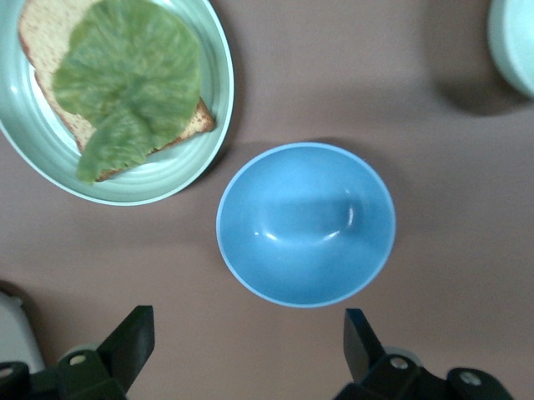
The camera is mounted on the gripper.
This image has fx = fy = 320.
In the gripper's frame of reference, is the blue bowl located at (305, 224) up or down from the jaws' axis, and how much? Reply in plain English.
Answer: The up/down offset of the blue bowl located at (305, 224) from the tool axis, in the end effector's frame, is 3.2 cm up.
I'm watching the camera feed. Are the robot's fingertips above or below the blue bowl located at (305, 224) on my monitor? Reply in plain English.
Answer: The robot's fingertips appear below the blue bowl located at (305, 224) in the photo.
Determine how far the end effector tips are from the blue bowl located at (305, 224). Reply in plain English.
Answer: About 14.1 cm from the blue bowl located at (305, 224).
